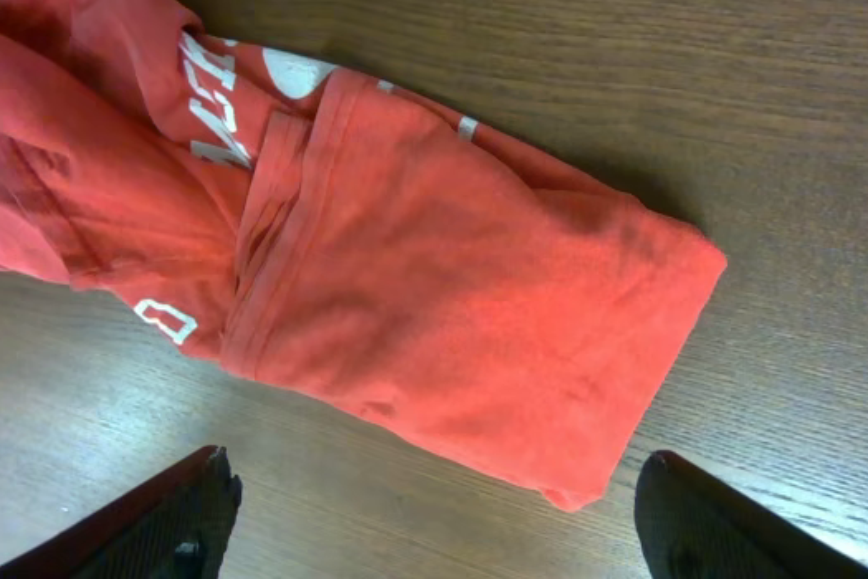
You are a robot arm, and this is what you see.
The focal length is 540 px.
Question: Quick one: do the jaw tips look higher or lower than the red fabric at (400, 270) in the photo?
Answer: Lower

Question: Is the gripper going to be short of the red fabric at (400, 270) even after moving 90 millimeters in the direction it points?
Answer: Yes

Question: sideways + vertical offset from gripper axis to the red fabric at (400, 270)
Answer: Left 16 millimeters and down 25 millimeters

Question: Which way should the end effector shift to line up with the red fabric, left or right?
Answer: Left

